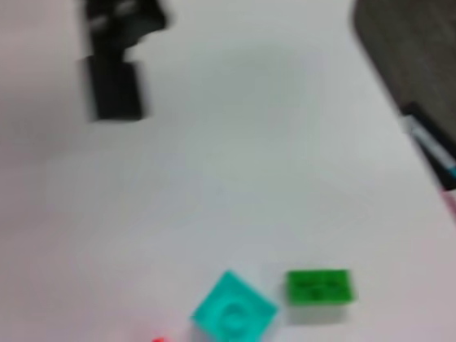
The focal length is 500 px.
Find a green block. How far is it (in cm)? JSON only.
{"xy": [317, 287], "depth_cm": 24.8}
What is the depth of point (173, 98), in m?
0.312
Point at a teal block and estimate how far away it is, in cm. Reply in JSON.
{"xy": [233, 313], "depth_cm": 24.6}
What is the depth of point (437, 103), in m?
1.170
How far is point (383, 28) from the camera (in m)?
1.275
